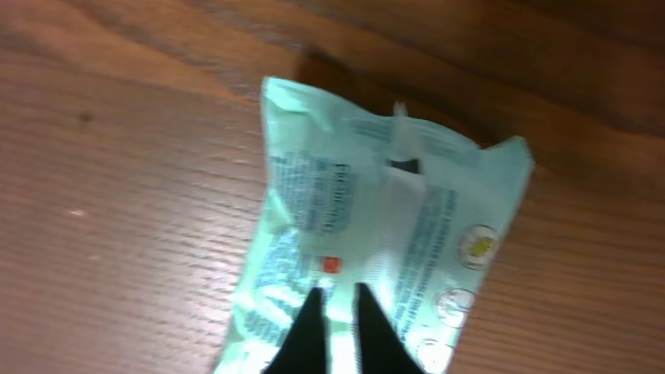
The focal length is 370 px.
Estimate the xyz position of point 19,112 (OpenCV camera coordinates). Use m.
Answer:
(-0.109, -0.026, 0.128)

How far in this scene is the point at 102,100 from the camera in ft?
0.41

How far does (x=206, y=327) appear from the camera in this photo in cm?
14.1

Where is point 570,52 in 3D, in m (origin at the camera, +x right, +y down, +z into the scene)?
(0.078, -0.044, 0.120)

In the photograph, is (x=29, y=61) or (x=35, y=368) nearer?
(x=29, y=61)

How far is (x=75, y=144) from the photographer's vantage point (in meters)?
0.13

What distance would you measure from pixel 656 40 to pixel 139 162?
17.7cm

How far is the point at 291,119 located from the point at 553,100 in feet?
0.29

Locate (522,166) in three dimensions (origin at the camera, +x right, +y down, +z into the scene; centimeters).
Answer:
(6.5, -0.7, 12.6)

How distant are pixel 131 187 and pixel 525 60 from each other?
0.464 ft

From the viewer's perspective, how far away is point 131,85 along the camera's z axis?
0.12 metres

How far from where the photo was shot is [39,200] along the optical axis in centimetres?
13.4

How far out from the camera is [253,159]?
128mm

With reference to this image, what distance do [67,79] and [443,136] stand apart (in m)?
0.13

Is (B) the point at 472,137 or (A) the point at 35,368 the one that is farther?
(A) the point at 35,368

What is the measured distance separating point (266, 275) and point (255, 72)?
6.9 centimetres

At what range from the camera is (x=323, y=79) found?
0.404 feet

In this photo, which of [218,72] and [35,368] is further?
[35,368]

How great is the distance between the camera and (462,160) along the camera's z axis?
0.12 meters

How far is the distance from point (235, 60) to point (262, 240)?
0.06m

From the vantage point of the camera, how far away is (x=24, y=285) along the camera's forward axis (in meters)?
0.14
